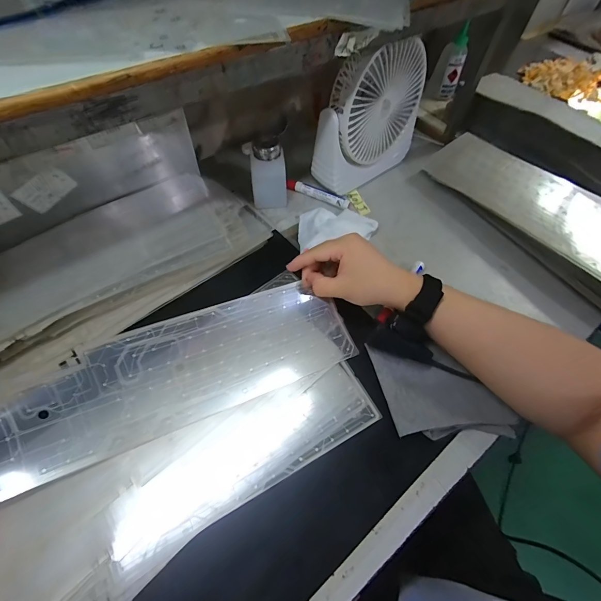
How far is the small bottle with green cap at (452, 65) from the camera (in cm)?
68.2
